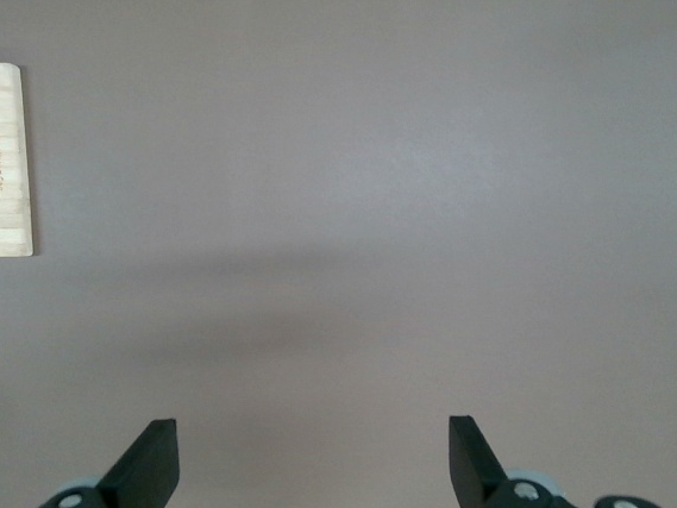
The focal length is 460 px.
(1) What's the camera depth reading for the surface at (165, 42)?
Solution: around 57.7 cm
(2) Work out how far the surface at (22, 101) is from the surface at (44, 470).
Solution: around 49.3 cm
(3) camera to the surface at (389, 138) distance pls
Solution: around 58.2 cm
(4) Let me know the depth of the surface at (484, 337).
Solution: around 60.3 cm
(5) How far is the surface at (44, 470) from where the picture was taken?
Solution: around 63.0 cm
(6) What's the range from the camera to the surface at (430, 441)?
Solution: around 61.7 cm
